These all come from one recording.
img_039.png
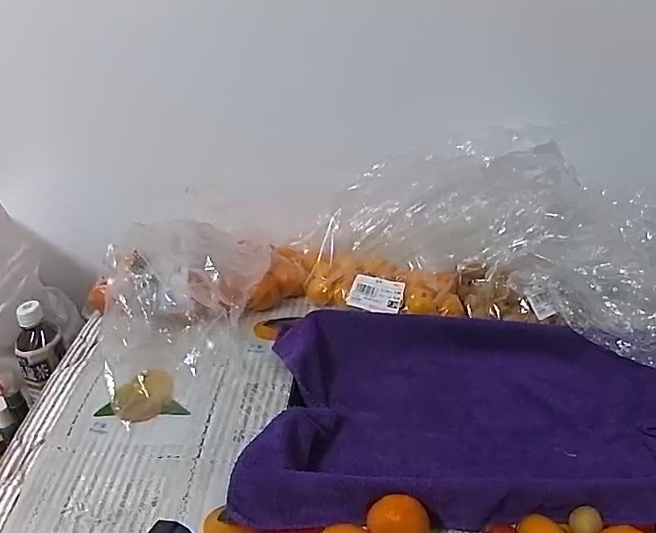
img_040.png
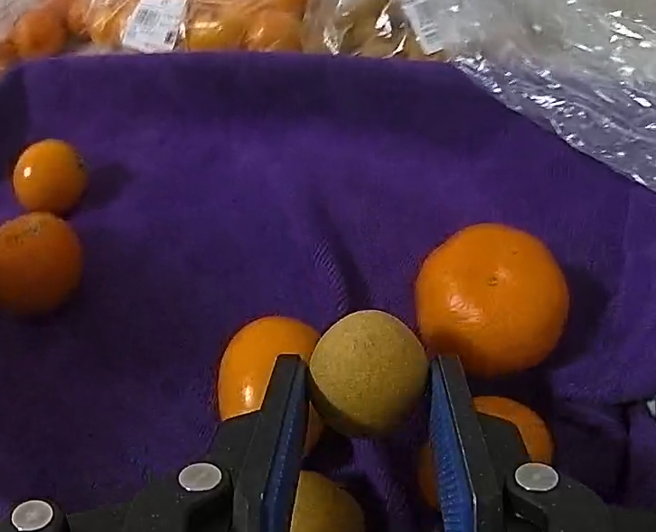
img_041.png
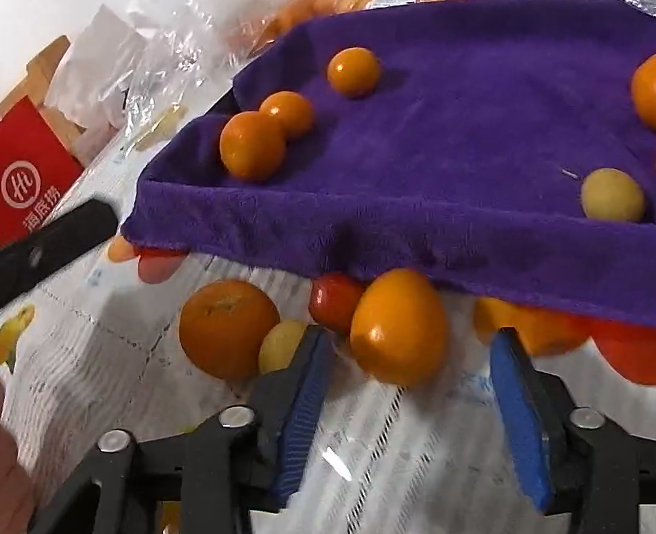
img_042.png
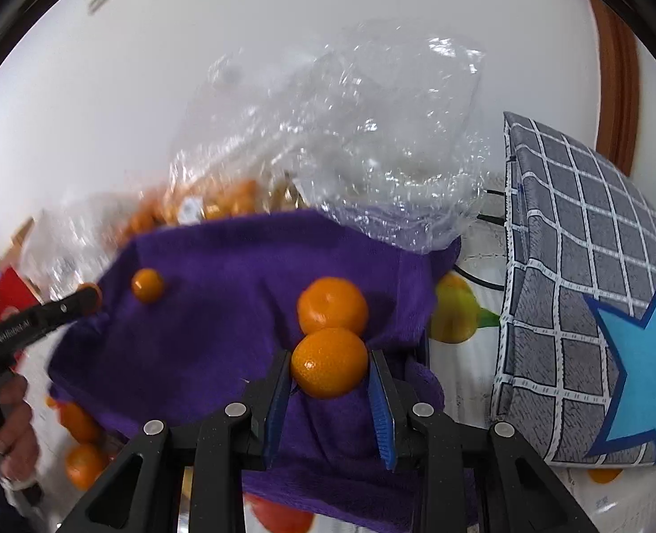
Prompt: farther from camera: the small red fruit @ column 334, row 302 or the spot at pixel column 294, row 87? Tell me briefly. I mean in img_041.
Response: Farther: the spot at pixel column 294, row 87

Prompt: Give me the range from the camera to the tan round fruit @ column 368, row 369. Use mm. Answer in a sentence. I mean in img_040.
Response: I'd say 112 millimeters.

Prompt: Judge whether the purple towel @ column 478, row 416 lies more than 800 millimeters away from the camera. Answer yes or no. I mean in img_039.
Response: No

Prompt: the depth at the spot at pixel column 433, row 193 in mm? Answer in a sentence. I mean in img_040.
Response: It's 206 millimeters away.

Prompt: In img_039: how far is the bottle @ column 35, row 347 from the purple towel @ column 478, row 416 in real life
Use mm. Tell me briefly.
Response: Around 466 millimeters.

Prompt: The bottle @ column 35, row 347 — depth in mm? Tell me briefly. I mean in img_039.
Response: About 528 millimeters from the camera.

